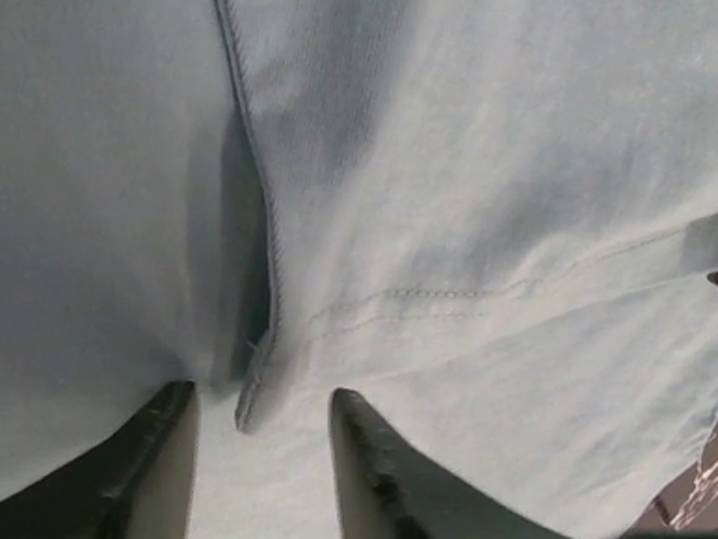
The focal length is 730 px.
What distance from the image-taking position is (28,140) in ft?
0.338

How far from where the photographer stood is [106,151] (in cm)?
11.2

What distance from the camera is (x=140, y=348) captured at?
13.4 cm

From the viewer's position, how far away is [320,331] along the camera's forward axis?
0.509 ft

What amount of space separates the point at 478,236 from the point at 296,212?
57mm

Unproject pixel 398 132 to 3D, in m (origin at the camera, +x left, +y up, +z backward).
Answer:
(-0.007, 0.026, -0.142)

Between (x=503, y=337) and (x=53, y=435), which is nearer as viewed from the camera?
(x=53, y=435)

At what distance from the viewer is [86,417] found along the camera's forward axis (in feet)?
0.438

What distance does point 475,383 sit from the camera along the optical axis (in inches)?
8.51

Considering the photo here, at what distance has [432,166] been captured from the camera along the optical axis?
155mm

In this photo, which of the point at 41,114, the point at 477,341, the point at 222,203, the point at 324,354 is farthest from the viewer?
the point at 477,341

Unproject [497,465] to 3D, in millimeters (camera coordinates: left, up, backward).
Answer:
(-47, -68, -254)

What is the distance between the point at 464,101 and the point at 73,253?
82 millimetres

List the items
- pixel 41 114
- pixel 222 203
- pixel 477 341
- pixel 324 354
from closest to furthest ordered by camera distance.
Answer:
pixel 41 114 → pixel 222 203 → pixel 324 354 → pixel 477 341

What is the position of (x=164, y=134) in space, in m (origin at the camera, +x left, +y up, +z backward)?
(0.032, 0.022, -0.117)

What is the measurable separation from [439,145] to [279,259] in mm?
45

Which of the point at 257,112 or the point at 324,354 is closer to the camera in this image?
the point at 257,112

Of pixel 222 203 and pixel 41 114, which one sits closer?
pixel 41 114

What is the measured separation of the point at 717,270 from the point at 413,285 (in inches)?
5.37

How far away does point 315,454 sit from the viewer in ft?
0.610

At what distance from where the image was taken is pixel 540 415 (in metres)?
0.254

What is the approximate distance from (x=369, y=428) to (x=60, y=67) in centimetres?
7.2

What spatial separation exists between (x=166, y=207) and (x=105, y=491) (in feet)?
0.178
